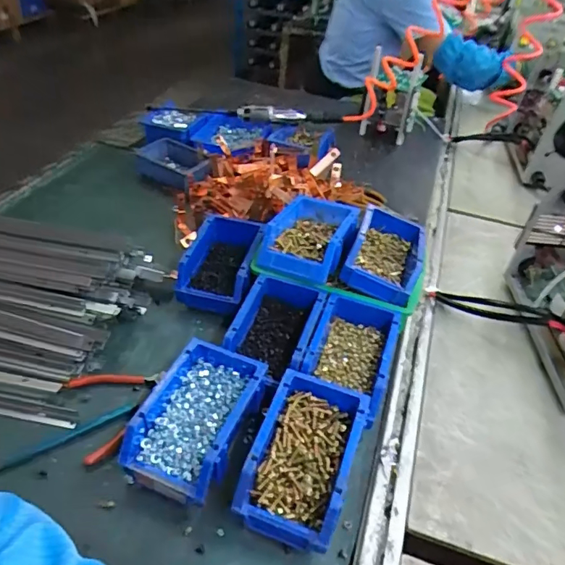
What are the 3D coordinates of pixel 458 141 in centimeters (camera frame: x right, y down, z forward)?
(47.0, -37.7, 126.7)

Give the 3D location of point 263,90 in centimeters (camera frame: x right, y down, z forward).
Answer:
(-5.9, -59.1, 145.3)

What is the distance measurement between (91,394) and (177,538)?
21.1 cm

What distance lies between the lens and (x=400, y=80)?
1144mm

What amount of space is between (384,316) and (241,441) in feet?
0.82

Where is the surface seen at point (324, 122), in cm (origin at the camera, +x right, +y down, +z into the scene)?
(9.5, -36.0, 106.2)

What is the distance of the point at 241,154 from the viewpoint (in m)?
1.00

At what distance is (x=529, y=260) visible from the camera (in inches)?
31.74

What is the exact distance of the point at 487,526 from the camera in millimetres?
518

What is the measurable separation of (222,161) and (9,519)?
2.564ft

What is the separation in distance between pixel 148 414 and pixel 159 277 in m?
0.27

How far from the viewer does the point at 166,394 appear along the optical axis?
534mm

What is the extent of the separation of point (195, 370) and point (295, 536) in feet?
0.71

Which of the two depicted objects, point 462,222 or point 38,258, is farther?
point 462,222

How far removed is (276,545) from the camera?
47.1cm

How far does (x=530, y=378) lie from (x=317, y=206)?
40.1cm

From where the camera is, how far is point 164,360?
63.3 cm

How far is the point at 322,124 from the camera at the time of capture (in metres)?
1.07

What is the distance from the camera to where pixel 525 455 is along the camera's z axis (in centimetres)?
58.6

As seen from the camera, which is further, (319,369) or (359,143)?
(359,143)

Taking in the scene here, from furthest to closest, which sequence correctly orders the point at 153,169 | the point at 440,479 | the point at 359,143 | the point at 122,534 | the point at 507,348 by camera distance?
the point at 359,143 > the point at 153,169 > the point at 507,348 > the point at 440,479 > the point at 122,534

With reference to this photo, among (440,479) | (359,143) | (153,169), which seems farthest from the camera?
(359,143)
